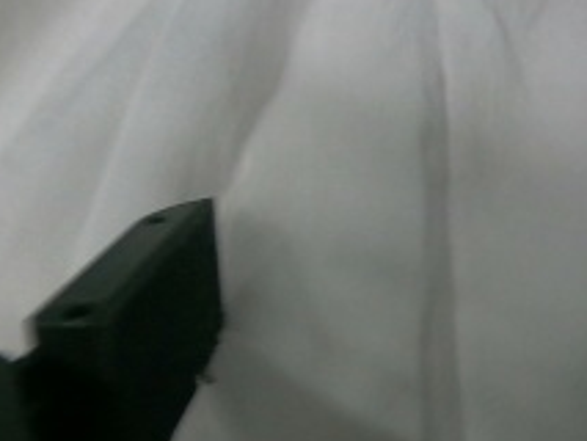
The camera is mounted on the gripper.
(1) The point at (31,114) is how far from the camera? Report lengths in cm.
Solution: Around 14.9 centimetres.
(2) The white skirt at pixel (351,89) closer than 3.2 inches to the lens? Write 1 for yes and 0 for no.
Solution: 0
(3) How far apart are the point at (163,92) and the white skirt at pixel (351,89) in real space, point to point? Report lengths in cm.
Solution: Around 4.6 centimetres.
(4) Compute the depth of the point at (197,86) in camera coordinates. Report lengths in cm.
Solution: Around 13.1 centimetres.
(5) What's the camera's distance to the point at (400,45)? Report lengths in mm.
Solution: Around 121 millimetres.
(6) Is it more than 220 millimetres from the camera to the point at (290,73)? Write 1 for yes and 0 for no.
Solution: 0
